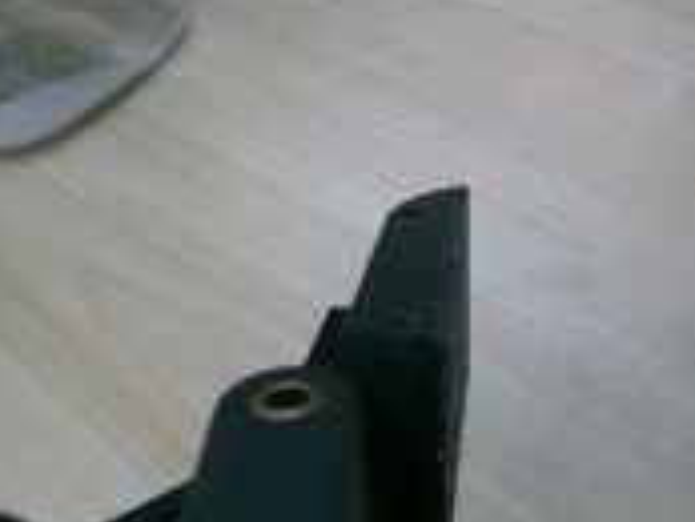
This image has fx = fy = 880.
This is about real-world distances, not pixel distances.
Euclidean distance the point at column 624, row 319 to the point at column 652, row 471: 0.033 m.
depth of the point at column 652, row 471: 0.155 m.
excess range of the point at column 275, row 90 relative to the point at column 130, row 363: 0.042 m.
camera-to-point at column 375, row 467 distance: 0.078 m.
